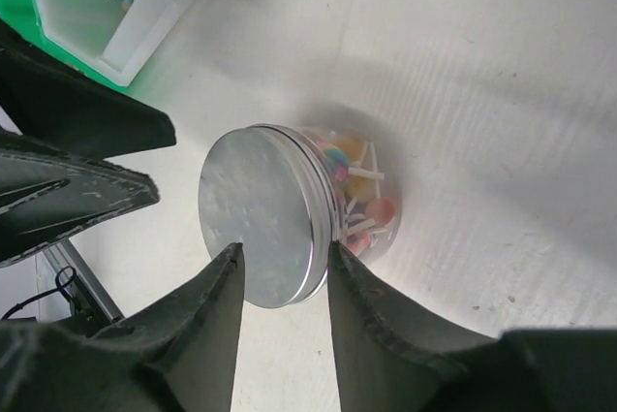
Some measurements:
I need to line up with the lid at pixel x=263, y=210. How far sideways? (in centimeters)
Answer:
1.0 centimetres to the left
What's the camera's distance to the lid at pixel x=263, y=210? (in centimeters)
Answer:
17.9 centimetres
